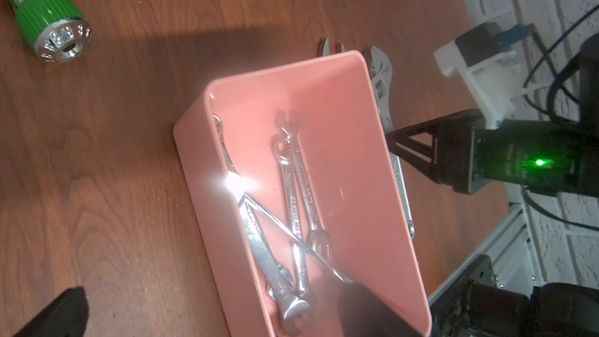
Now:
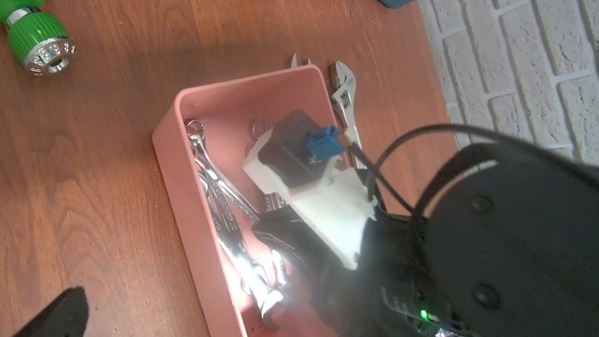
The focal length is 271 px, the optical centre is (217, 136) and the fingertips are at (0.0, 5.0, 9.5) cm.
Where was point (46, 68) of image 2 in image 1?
[58, 53]
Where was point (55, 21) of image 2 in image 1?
[67, 0]
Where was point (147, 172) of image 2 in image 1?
[168, 169]
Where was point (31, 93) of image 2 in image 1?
[43, 81]
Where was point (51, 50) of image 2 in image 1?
[64, 33]
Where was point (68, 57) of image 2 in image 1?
[82, 41]
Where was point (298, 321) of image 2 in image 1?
[323, 328]
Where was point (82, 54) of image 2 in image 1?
[97, 37]
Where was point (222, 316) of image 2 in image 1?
[247, 321]
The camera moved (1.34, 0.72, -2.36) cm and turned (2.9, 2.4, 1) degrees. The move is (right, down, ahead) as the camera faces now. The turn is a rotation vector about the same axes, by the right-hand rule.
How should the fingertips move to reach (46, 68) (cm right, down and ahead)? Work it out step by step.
Same point in image 1: (58, 53)
Lens distortion: small
Without the rotation = (58, 53) rotated by (-2.9, -2.4, -1) degrees = (43, 69)
Parallax in x = 43 - 46 = -3 px, too small to triangulate
Depth ≈ 19.5 cm
Right of the camera ≈ -12.3 cm
Down from the camera ≈ -4.6 cm
Offset = (right, down, depth) - fingertips = (-12.3, -4.6, 19.5) - (0.0, 5.0, 9.5) = (-12.3, -9.6, 10.0) cm
Would closing now pinch that exact spot? no
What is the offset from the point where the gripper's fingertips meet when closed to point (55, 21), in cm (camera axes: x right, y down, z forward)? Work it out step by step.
Same point in image 1: (67, 0)
Lens distortion: small
Without the rotation = (67, 0) rotated by (-2.9, -2.4, -1) degrees = (53, 16)
Parallax in y = 16 - 21 = -5 px, too small to triangulate
Depth ≈ 19.5 cm
Right of the camera ≈ -11.7 cm
Down from the camera ≈ -7.8 cm
Offset = (right, down, depth) - fingertips = (-11.7, -7.8, 19.5) - (0.0, 5.0, 9.5) = (-11.7, -12.8, 10.0) cm
Would closing now pinch that exact spot? no
